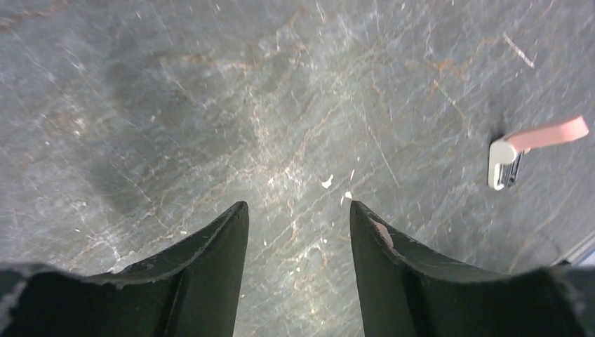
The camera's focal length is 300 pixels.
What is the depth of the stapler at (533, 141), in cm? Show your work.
Physical span ≈ 8.9 cm
Edges: (488, 173), (567, 119)
Span in the image = √((567 - 488)² + (173 - 119)²) = 96 px
Depth = focal length · physical span / span in the image = 300 · 8.9 / 96 = 27.8 cm
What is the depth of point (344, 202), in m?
0.244
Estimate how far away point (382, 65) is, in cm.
21.8
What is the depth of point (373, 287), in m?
0.100
